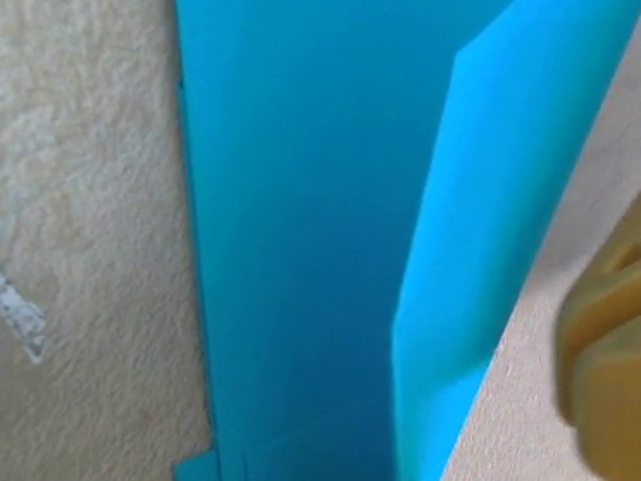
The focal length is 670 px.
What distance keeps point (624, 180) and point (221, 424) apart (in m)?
0.105

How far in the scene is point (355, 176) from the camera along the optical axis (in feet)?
0.278

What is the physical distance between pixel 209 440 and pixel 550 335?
73 mm

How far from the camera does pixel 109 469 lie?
69 millimetres

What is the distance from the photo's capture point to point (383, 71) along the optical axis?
0.087 meters

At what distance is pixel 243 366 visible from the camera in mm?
78

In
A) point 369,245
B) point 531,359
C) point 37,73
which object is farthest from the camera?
point 531,359

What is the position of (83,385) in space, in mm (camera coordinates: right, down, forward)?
(-23, 14, 67)

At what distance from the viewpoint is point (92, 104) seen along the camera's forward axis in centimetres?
6.7

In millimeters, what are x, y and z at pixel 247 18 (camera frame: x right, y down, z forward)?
(-8, -24, 76)

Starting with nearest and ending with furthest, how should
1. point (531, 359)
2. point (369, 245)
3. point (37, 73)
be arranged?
point (37, 73)
point (369, 245)
point (531, 359)

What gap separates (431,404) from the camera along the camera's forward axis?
0.306 ft

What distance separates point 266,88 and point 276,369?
0.032 metres

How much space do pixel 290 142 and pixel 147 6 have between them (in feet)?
0.066

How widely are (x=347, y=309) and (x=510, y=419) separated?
4.8 cm

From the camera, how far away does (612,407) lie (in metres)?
0.066

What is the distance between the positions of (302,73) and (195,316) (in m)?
0.030

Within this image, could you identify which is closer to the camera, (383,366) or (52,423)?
(52,423)

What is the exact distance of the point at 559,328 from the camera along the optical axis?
0.077 metres

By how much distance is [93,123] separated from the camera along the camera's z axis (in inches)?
2.66

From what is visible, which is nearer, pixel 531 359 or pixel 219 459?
pixel 219 459

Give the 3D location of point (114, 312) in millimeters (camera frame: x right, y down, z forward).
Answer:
(-20, 7, 69)

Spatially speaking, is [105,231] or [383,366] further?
[383,366]
